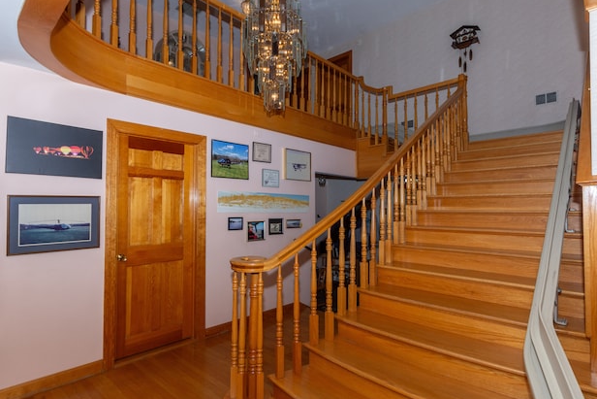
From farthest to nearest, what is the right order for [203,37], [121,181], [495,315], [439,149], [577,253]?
[203,37], [439,149], [121,181], [577,253], [495,315]

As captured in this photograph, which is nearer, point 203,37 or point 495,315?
point 495,315

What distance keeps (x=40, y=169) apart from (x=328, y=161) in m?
3.52

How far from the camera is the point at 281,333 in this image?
91.9 inches

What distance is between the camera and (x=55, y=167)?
8.67 ft

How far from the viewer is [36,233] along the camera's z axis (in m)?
2.55

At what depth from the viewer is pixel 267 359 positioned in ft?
10.2

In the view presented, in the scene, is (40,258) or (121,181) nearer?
(40,258)

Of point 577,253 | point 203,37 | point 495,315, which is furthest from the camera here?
point 203,37

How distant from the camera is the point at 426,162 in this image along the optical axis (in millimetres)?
3730

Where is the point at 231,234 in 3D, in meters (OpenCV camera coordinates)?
(-0.78, 0.41, 3.89)

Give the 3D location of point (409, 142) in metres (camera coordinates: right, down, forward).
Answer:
(1.09, -0.56, 3.29)

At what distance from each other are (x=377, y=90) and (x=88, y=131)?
13.5ft

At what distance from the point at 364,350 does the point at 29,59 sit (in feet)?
10.3

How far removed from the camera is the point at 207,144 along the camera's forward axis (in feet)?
12.0

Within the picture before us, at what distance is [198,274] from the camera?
357 centimetres

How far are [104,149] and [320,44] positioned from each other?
5.55 metres

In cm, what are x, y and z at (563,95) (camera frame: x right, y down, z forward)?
(356, -139, 453)

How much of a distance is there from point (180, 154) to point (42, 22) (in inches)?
70.5

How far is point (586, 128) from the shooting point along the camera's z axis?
1697 mm

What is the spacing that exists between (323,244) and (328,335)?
410 cm

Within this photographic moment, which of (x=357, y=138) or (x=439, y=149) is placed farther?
(x=357, y=138)

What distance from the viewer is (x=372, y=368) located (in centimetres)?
208
